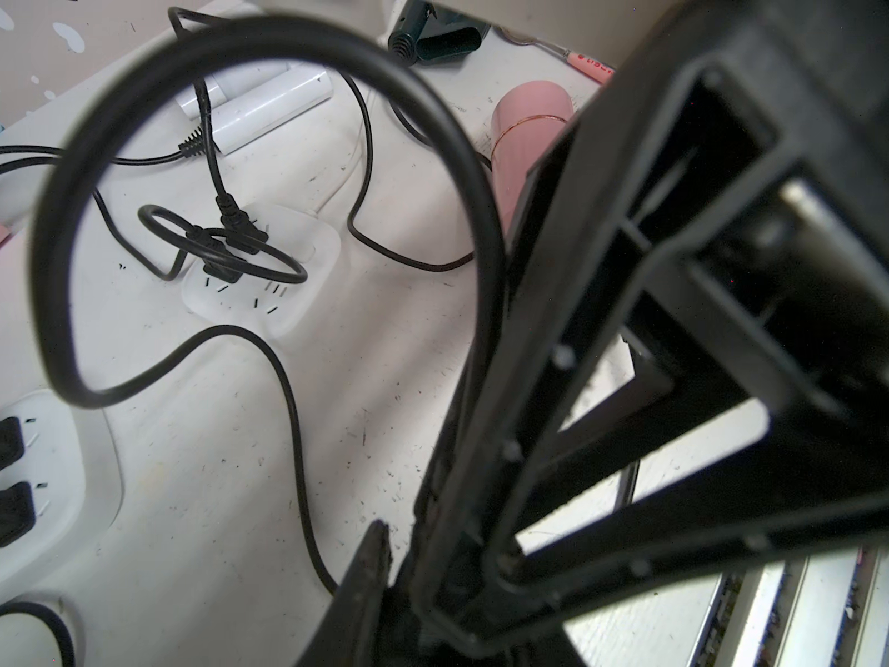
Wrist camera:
On the wrist cam picture, the pink blow dryer seen at column 530, row 122 is away from where the fingers aim, vertically, by 89 mm up.
The sideways correction needed to align the end effector with the pink blow dryer seen at column 530, row 122 is 66 mm to the right.
The forward distance from the fingertips along the gripper's axis to the pink blow dryer seen at column 530, row 122 is 236 mm.
